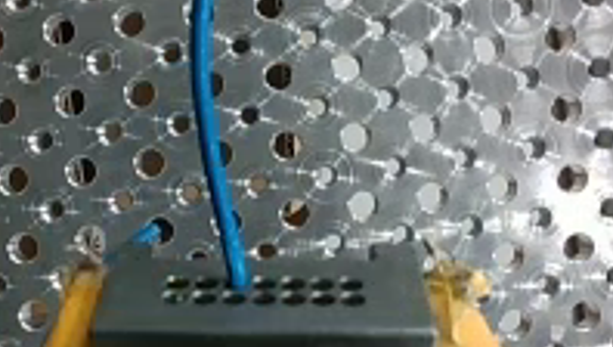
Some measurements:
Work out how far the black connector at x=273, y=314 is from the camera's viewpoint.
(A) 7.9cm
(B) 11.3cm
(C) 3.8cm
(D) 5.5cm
(B)
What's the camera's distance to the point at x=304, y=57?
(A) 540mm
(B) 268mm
(B)
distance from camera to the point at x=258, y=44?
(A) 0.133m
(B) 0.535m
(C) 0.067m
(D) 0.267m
(D)
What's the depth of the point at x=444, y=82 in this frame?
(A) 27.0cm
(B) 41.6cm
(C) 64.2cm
(A)
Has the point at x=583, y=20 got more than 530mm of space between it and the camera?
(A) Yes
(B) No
(B)
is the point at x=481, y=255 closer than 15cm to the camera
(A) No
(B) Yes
(A)
